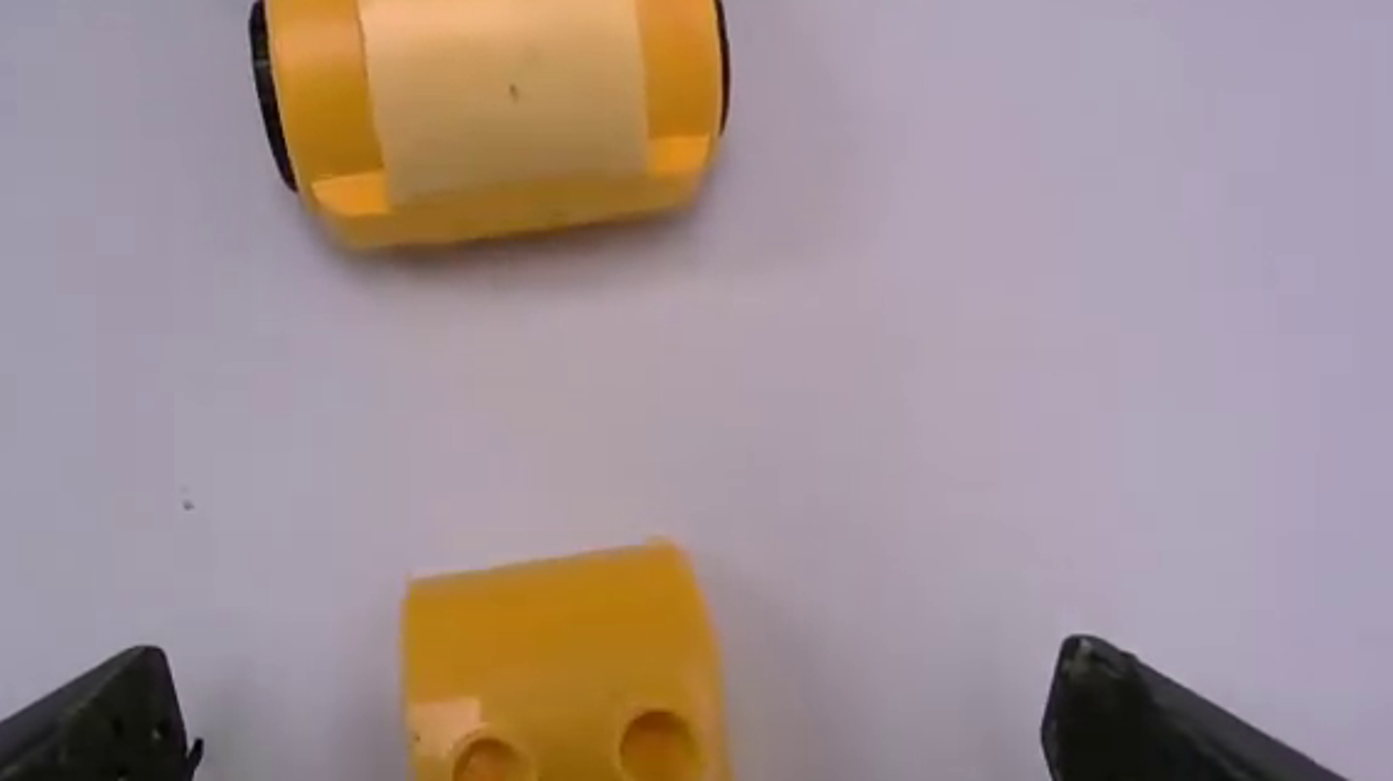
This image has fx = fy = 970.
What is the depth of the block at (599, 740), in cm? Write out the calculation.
Actual size ≈ 3.0 cm
Opposite edges: (409, 754), (723, 731)
Apparent size = √((723 - 409)² + (754 - 731)²) = 315 px
Distance from the camera = focal length · actual size / apparent size = 970 · 3.0 / 315 = 9.2 cm
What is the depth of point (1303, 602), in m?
0.13
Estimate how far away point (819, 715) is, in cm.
11.7
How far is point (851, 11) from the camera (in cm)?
16.4
